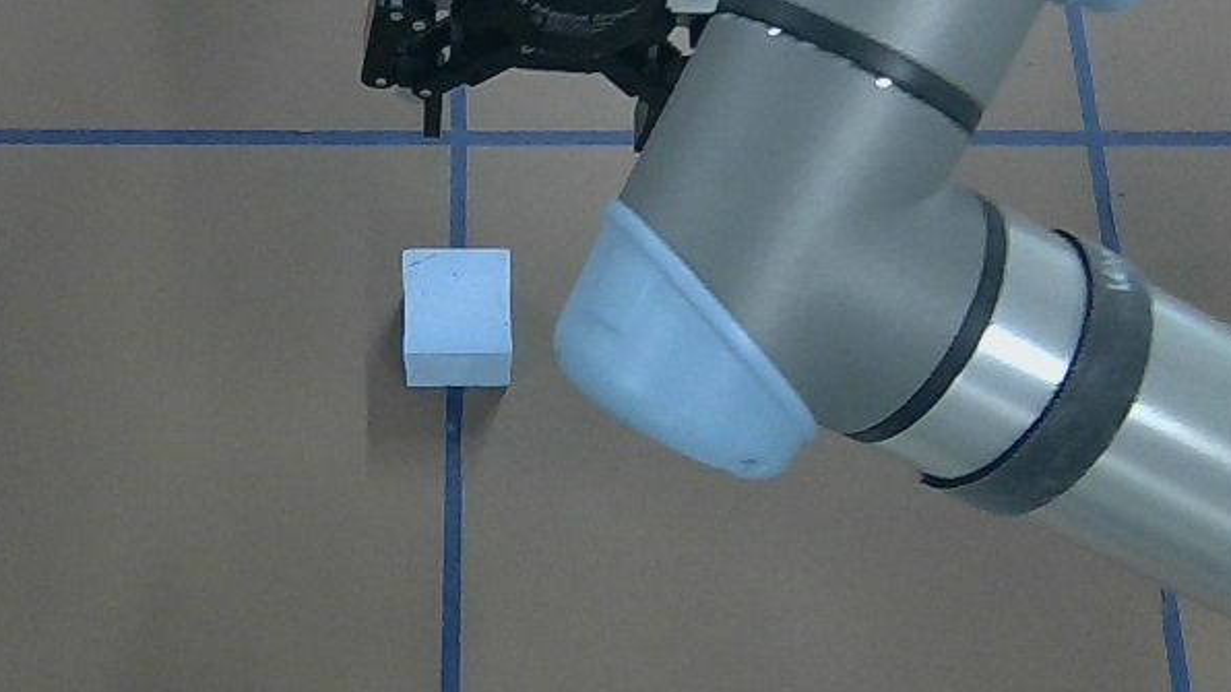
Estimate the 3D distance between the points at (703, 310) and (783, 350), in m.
0.02
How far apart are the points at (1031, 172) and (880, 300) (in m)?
0.59
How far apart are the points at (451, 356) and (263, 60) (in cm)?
25.1
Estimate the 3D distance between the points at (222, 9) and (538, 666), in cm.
46.0
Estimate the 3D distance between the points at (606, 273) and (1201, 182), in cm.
66.5
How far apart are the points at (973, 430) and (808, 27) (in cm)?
11.5
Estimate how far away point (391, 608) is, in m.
0.80
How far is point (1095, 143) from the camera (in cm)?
90.0
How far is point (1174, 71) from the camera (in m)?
0.93
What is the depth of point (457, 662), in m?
0.79
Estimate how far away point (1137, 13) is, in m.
0.94
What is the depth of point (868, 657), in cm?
79.0
